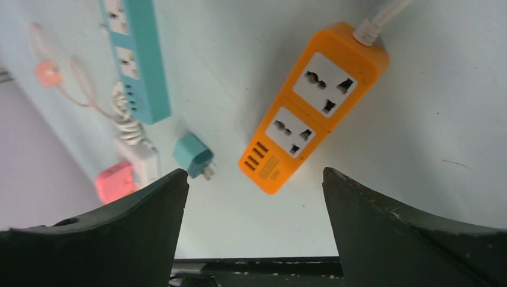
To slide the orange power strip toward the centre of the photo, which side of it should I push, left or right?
right
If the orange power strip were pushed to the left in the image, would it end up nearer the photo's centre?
yes
